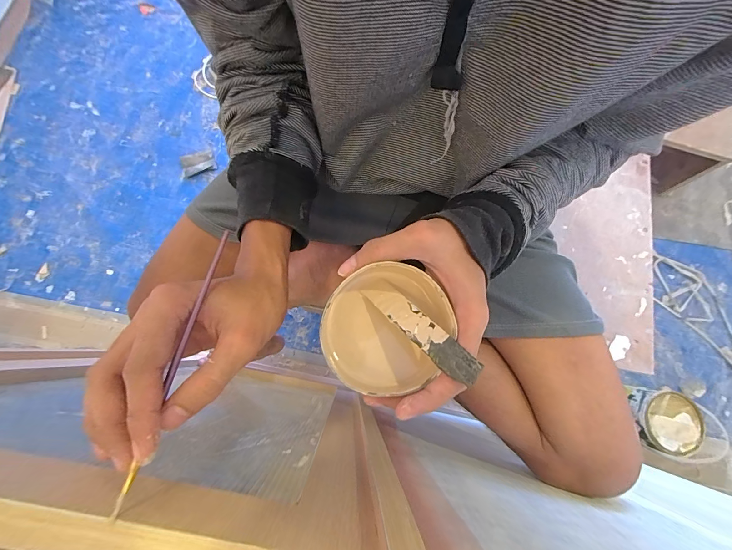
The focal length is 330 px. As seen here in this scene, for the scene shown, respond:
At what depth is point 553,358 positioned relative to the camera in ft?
1.211

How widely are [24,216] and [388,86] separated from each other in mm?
1405

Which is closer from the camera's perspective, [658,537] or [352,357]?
[352,357]

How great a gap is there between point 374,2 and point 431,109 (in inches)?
4.33

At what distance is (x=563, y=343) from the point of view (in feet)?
1.219

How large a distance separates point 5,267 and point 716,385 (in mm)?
2289

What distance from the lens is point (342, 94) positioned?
0.263 metres

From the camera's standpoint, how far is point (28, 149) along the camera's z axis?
114.6cm

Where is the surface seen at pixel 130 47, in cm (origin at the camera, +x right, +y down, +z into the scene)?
(-92.6, -89.3, 128.2)

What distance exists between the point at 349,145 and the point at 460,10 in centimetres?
14.9

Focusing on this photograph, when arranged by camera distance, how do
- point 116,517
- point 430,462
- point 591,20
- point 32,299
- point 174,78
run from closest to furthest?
point 116,517 < point 591,20 < point 430,462 < point 32,299 < point 174,78

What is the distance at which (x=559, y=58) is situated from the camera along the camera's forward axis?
0.663ft

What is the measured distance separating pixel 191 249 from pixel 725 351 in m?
1.547

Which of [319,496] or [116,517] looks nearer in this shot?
[116,517]

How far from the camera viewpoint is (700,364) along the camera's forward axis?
1038 mm

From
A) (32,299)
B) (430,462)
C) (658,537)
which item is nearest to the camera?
(658,537)

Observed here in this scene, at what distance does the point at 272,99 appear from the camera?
28.8cm

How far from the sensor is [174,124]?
1186 mm

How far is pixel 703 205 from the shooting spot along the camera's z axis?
3.815ft

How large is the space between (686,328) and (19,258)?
218.0 centimetres

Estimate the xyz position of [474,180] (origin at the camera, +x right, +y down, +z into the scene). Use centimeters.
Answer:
(10.0, -8.7, 30.0)

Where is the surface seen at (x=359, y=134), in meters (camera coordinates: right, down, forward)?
(-0.007, -0.139, 0.322)

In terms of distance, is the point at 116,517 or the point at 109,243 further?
the point at 109,243
